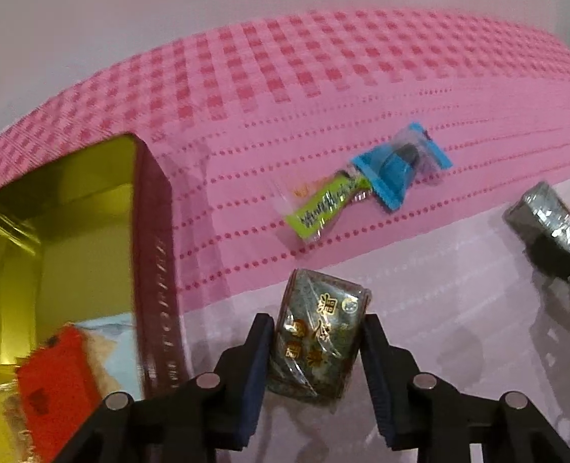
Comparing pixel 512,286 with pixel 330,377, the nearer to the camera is pixel 330,377.
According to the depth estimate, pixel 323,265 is 6.4 inches from the camera.
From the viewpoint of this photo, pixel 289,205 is 7.1 inches away.
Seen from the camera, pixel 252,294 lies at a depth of 6.3 inches.
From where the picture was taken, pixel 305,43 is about 9.9 inches away.
